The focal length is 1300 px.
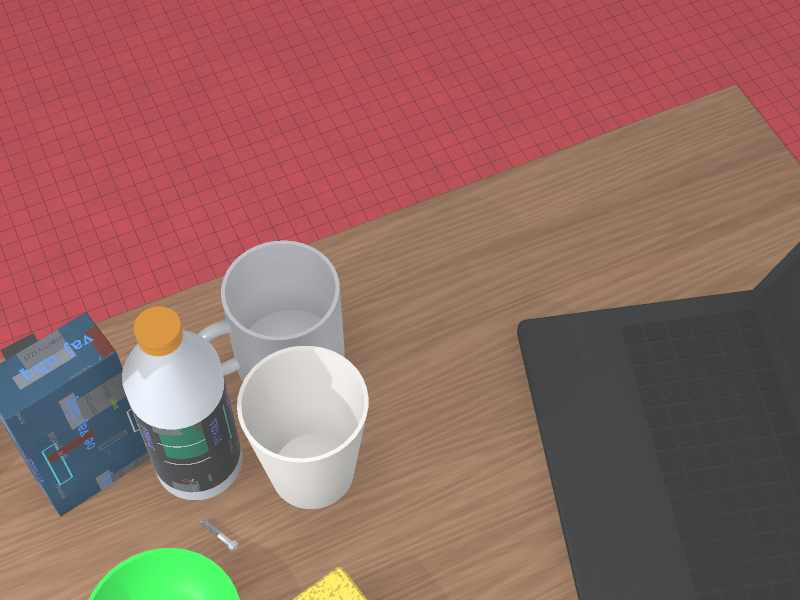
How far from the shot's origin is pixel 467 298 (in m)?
1.08

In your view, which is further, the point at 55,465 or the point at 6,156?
the point at 6,156

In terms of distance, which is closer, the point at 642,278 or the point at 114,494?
the point at 114,494

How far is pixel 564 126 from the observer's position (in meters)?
2.18

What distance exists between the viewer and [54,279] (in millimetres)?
2021

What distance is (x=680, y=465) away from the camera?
985 mm

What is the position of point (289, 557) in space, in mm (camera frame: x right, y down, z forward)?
(-82, 191, 961)

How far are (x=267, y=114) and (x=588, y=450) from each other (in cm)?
133.1

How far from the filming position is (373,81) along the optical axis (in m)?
2.24

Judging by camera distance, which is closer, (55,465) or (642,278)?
(55,465)

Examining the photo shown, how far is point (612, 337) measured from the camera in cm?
104.7

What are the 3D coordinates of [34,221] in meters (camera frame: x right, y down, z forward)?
(-0.586, -0.126, 2.080)

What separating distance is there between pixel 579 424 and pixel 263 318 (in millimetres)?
271

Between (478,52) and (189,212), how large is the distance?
0.59 metres

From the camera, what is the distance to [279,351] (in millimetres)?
925

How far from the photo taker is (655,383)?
1.02 meters

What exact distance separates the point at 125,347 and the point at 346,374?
0.23 metres
